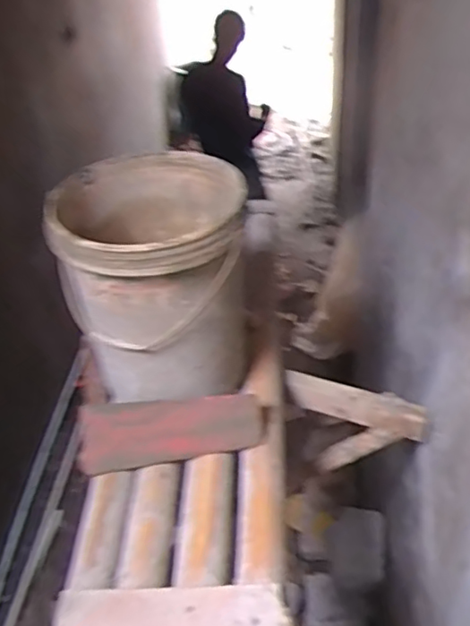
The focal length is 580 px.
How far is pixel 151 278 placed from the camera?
0.828m

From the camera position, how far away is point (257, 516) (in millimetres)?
873

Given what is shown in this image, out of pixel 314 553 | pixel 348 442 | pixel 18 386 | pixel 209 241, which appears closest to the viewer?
pixel 209 241

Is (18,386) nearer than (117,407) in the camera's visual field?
No

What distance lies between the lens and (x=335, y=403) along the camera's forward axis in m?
1.154

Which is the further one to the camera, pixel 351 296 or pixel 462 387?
pixel 351 296

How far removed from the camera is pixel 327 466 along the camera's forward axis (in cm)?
118.8

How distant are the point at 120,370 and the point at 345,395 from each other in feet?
1.473

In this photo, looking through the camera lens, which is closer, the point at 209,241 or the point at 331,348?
the point at 209,241

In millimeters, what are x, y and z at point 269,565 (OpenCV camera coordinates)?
(47, 348, 814)

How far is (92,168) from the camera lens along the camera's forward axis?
1007mm

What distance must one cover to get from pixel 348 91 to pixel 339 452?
207.4 centimetres

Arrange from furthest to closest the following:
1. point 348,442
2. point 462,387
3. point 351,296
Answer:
point 351,296 > point 348,442 > point 462,387

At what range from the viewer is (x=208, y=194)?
3.388ft

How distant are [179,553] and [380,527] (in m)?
0.969

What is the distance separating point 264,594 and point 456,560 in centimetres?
32.8

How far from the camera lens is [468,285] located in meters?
0.850

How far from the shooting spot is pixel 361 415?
111.9 centimetres

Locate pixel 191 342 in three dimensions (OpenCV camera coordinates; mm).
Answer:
(-69, 46, 917)

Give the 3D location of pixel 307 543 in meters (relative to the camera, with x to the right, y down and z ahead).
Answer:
(0.250, 0.796, 2.041)

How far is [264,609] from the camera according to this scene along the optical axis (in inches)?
30.17

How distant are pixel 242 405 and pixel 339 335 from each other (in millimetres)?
1878

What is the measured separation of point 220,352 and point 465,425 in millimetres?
391
